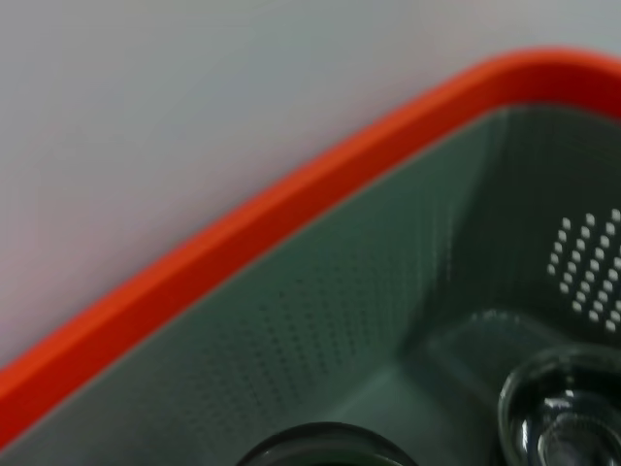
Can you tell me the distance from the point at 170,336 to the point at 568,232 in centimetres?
20.9

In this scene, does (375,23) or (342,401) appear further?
(342,401)

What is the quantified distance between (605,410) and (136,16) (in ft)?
0.87

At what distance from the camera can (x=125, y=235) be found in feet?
0.75

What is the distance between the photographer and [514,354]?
1.207ft

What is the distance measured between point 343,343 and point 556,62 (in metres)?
0.17

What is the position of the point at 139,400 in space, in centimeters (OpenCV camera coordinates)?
(-6.5, 6.4, 23.4)

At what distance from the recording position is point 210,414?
0.904 ft

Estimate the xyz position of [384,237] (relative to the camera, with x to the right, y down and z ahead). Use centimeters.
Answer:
(3.8, 0.0, 27.9)

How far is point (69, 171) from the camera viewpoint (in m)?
0.20

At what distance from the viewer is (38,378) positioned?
0.19 meters

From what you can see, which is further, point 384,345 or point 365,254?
point 384,345

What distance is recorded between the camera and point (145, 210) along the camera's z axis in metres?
0.23

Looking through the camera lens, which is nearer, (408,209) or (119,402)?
(119,402)

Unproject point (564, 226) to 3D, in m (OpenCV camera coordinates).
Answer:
(0.135, -0.005, 0.308)

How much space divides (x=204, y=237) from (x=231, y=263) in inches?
0.61

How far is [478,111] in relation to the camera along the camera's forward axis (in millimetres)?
264

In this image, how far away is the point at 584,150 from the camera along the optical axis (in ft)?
0.89

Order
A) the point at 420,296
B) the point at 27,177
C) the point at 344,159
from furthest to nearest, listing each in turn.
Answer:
1. the point at 420,296
2. the point at 344,159
3. the point at 27,177

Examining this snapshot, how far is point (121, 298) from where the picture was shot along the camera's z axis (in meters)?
0.20

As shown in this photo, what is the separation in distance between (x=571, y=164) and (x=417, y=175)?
0.08 meters

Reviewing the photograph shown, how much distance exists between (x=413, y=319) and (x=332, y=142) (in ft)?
0.47

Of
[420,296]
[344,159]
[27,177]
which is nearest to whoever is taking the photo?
[27,177]
